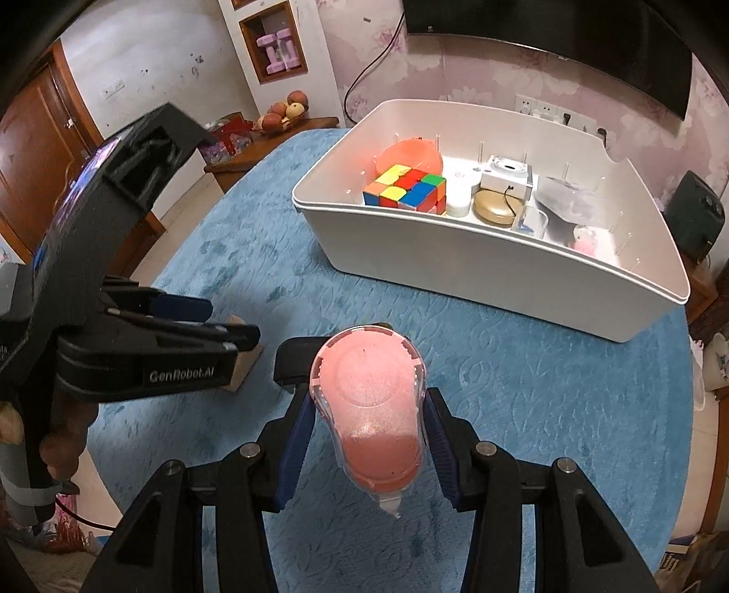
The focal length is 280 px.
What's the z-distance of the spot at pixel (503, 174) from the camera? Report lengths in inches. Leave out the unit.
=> 9.4
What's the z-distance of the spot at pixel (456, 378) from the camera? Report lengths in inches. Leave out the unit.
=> 7.4
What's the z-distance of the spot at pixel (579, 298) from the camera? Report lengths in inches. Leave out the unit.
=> 5.9
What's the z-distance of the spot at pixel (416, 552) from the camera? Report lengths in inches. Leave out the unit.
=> 5.2
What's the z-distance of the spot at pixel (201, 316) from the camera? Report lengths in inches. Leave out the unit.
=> 7.3
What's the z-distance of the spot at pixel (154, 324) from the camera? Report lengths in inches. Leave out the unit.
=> 3.9
